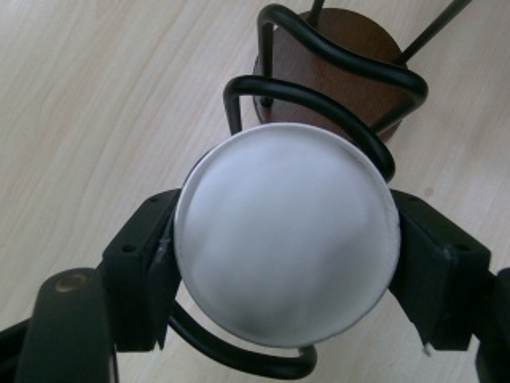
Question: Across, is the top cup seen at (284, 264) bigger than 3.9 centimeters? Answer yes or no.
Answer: yes

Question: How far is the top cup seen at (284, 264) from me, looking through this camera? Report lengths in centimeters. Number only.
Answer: 8.3

